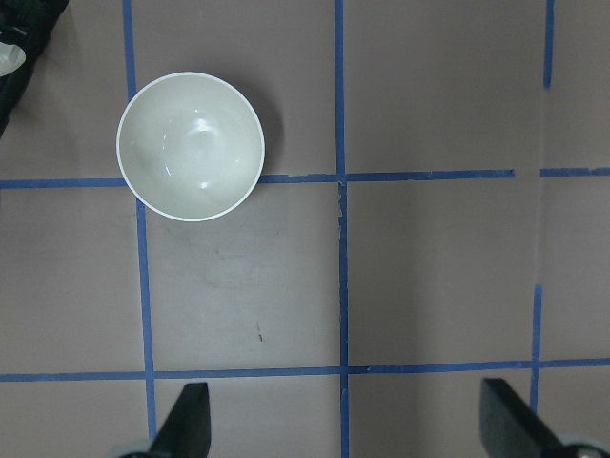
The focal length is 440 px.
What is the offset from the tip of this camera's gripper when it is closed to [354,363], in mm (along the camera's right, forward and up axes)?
(45, 386, -106)

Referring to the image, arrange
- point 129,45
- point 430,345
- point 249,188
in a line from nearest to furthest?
point 249,188 → point 129,45 → point 430,345

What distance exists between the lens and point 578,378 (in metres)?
0.555

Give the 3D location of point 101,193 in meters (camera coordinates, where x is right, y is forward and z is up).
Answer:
(-0.242, 0.519, 0.044)

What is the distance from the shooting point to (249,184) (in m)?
0.468

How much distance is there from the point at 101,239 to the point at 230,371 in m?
0.222

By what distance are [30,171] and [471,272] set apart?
53.5cm

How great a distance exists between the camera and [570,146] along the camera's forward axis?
52.1 centimetres

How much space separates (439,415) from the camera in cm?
55.6

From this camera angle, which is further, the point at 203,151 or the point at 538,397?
the point at 538,397

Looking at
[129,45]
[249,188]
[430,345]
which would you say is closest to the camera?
[249,188]

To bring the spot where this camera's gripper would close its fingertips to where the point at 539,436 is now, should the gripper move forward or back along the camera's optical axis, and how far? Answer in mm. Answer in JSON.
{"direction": "back", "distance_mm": 50}

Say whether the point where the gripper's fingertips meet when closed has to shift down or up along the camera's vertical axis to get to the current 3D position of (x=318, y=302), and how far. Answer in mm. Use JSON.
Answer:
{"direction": "down", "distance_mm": 30}

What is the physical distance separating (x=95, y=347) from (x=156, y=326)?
79 millimetres

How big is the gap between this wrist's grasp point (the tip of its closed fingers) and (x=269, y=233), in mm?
376

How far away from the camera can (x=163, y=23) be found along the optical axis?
49.9 centimetres

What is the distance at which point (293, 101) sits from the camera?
20.12 inches

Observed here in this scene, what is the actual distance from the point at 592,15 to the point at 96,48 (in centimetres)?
56.8

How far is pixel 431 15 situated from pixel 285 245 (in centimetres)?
31.2

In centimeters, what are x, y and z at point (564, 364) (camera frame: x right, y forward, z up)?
(32.2, 55.2, -16.7)

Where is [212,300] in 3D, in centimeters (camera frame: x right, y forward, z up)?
(-11.5, 53.4, -8.4)

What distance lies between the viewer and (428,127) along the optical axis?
1.691 ft

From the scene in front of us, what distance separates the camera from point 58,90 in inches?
19.87

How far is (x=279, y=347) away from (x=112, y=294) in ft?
0.692

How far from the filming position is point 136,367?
21.33 inches

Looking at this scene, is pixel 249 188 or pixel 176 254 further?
pixel 176 254
